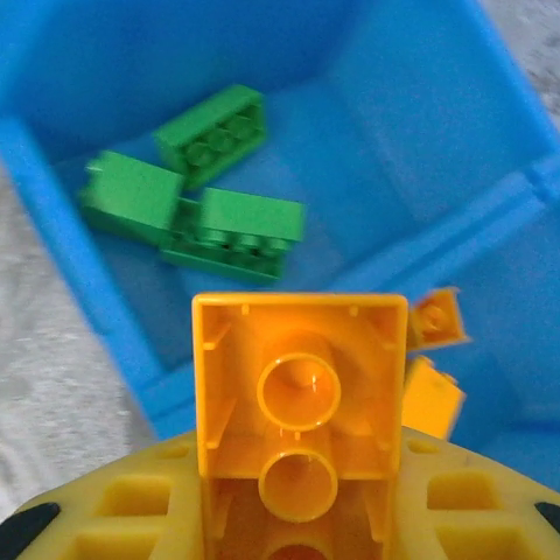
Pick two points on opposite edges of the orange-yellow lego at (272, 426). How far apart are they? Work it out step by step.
Physical size ≈ 3.0 cm
Edge pixels: (197, 426), (400, 426)
Apparent size = 400 − 197 = 203 px
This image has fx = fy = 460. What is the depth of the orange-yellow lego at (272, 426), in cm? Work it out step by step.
Depth = focal length × physical size / apparent size = 460 × 3.0 / 203 = 6.8 cm
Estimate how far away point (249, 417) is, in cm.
7.5
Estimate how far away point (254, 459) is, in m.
0.070
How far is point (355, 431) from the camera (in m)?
0.075
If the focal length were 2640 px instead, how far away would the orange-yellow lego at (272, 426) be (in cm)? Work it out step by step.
Depth = focal length × physical size / apparent size = 2640 × 3.0 / 203 = 39.0 cm
